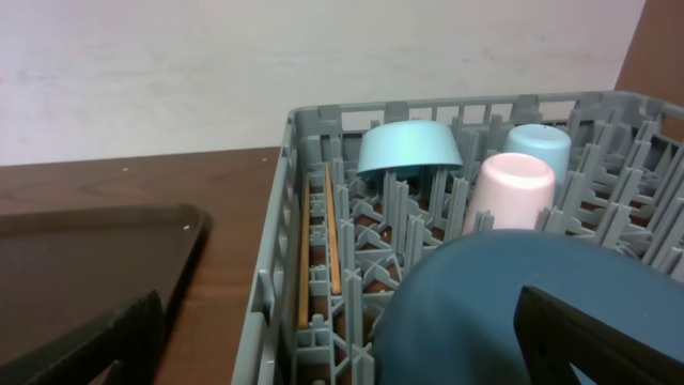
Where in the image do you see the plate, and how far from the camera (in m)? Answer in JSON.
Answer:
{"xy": [482, 299], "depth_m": 0.174}

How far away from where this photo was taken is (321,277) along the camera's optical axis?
12.63 inches

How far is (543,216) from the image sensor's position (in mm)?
270

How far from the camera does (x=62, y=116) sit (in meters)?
0.56

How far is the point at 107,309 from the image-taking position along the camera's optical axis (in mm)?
308

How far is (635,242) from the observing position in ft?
1.08

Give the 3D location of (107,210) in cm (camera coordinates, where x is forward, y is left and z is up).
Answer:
(43.8, 29.5, -2.4)

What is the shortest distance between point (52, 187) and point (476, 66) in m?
0.68

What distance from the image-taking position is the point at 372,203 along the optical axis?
416 millimetres

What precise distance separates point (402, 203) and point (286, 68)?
0.33 m

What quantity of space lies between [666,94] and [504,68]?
214 millimetres

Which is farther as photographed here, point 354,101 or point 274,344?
point 354,101

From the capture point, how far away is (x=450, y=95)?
58.8 centimetres

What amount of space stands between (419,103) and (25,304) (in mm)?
496

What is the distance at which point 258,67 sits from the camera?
0.54 m

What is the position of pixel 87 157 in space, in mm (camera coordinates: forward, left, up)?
(595, 436, 58)

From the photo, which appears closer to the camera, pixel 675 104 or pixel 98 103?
pixel 675 104

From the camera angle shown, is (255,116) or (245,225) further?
(255,116)
